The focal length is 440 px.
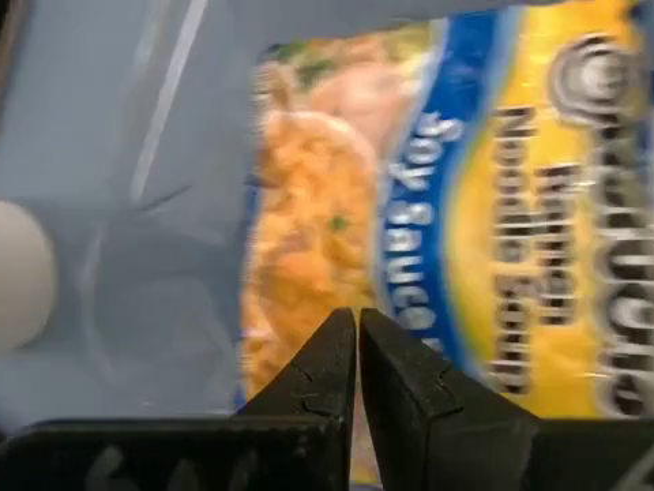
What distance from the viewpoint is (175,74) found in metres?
0.23

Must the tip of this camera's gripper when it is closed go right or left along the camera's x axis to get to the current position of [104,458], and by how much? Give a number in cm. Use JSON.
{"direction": "left", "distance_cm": 2.5}

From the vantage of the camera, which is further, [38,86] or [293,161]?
[38,86]

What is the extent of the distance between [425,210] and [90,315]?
0.736ft

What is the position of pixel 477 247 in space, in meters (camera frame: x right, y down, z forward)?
(0.035, 0.000, 0.104)

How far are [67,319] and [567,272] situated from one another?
10.48 inches

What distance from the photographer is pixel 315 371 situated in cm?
7.1

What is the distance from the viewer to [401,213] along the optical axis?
4.33 inches

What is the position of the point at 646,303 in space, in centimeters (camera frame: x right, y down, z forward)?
(6.8, 1.2, 9.5)

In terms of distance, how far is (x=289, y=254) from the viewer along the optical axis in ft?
0.39

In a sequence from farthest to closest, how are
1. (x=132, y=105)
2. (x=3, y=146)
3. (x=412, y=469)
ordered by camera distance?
(x=3, y=146)
(x=132, y=105)
(x=412, y=469)

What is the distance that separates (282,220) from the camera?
0.12 meters

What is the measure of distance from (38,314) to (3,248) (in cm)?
4.5

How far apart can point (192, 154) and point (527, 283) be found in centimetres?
18.2

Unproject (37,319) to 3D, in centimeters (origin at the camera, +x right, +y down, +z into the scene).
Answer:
(-17.1, 4.4, 25.3)

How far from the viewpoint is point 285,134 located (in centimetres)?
12.4

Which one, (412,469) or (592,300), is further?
(592,300)

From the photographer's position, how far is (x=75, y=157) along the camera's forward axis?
249 millimetres

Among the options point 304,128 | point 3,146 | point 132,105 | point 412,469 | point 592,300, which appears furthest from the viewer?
point 3,146

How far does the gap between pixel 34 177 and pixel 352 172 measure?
0.23 meters

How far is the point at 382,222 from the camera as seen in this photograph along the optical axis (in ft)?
0.36

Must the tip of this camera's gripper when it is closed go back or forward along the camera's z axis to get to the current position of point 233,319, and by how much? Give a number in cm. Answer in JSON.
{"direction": "forward", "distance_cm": 11.9}

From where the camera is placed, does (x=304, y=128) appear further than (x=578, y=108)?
Yes

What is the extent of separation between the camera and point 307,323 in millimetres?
116

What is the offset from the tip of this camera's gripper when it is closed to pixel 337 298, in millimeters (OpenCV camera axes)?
(-5, -7, 4)

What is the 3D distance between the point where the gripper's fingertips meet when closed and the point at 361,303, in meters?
0.006

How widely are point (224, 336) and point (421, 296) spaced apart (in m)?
0.15
